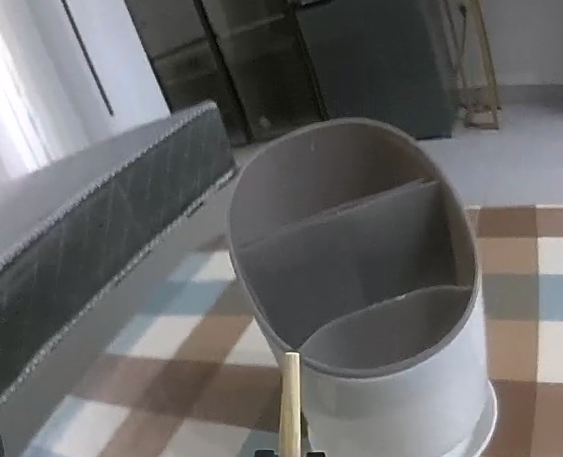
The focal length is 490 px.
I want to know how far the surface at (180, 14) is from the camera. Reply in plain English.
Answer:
Roughly 2051 millimeters from the viewpoint.
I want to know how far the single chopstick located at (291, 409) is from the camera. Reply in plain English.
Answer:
Roughly 118 millimeters from the viewpoint.
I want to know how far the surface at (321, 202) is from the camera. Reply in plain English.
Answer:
Roughly 262 millimeters from the viewpoint.
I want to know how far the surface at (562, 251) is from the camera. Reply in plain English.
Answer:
Roughly 387 millimeters from the viewpoint.
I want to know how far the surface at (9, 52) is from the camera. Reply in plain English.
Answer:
Roughly 2285 millimeters from the viewpoint.
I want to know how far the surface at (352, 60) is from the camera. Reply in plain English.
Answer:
Roughly 1768 millimeters from the viewpoint.
